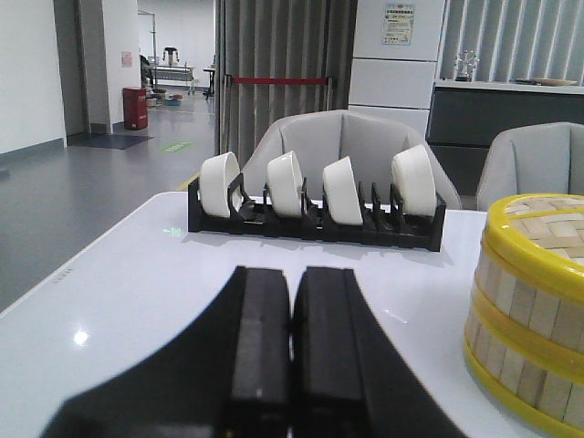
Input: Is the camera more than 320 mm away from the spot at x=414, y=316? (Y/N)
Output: Y
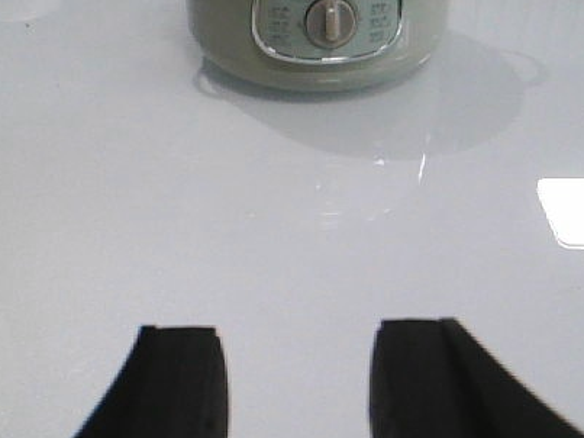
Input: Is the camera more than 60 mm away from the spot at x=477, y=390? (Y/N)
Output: Y
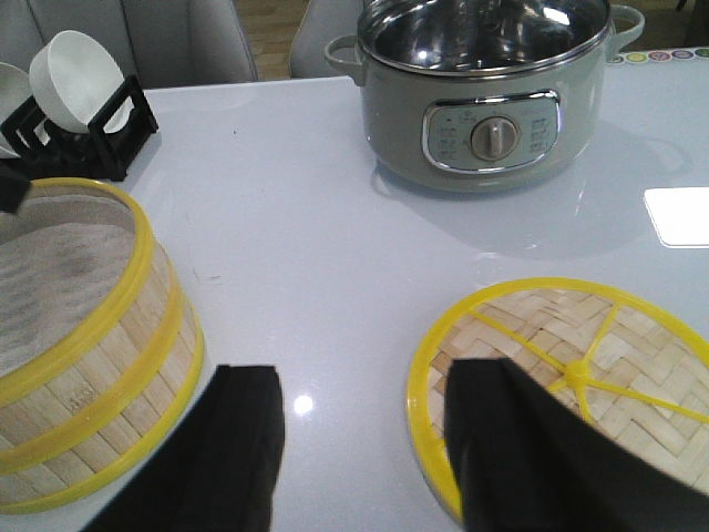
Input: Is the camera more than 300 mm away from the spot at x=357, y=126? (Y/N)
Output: Y
